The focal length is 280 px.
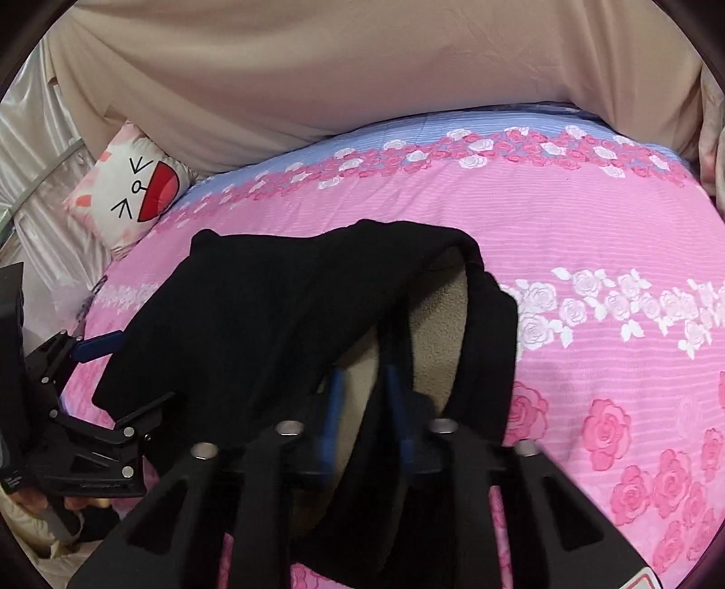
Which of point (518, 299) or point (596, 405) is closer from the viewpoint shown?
point (596, 405)

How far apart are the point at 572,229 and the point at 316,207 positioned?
0.27 meters

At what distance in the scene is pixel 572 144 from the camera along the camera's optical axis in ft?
0.85

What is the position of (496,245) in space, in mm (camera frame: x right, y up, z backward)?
(98, 45, -191)

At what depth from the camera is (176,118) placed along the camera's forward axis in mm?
432

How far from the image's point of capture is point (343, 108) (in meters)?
0.39

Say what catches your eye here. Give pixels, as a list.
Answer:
- cat pillow [130, 189]

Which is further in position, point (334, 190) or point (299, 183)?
point (299, 183)

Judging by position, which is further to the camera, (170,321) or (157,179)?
(157,179)

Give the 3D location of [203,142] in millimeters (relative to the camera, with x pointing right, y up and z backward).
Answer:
(-399, 397, -507)

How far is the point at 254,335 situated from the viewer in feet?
0.49

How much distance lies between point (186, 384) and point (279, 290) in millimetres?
89

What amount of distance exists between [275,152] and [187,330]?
1.650 ft

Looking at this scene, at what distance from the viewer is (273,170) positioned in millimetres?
481

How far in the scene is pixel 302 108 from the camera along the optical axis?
393mm

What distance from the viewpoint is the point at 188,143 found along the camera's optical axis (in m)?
0.52

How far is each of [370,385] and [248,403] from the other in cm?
6.4

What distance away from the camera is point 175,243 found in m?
0.43
